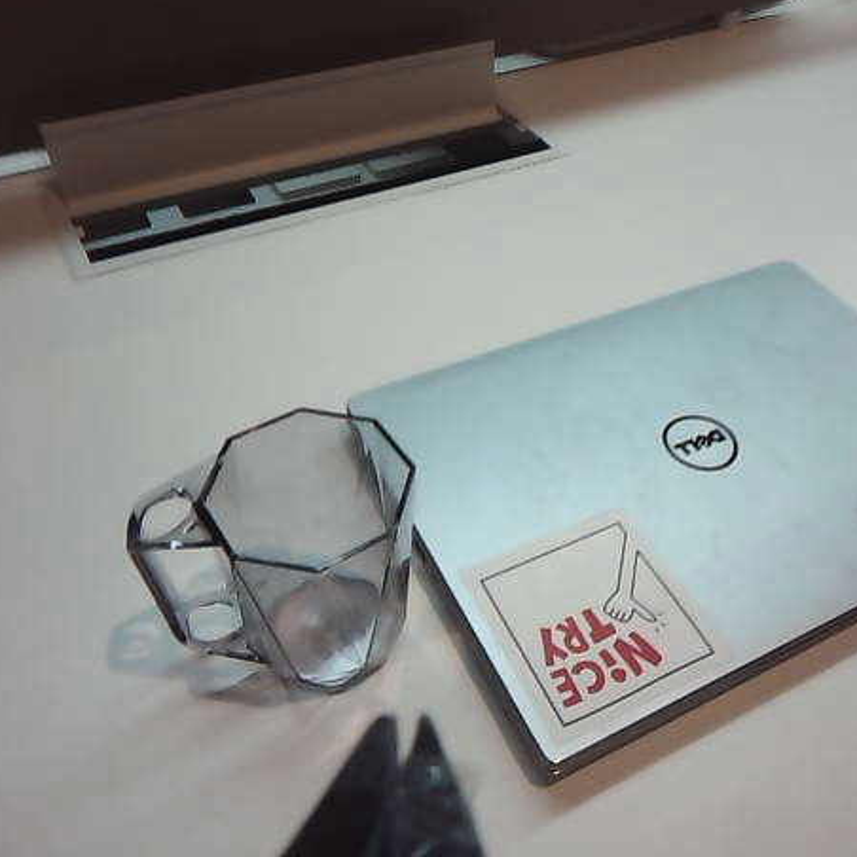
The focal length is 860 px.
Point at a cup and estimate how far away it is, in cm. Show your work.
Location: (302, 507)
Endpoints: (251, 661), (292, 412)
Size in the image = √((292 - 251)² + (661 - 412)²) = 252 px
True size ≈ 10.9 cm
Distance = focal length × true size / size in the image = 860 × 10.9 / 252 = 37.2 cm
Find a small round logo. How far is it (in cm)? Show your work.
Location: (702, 444)
Endpoints: (665, 431), (737, 455)
Size in the image = √((737 - 665)² + (455 - 431)²) = 76 px
True size ≈ 3.9 cm
Distance = focal length × true size / size in the image = 860 × 3.9 / 76 = 44.1 cm
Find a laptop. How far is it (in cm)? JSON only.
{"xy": [672, 488], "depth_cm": 43.8}
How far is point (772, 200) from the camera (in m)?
0.682
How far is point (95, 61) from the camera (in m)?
0.618
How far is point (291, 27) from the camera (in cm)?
67.0
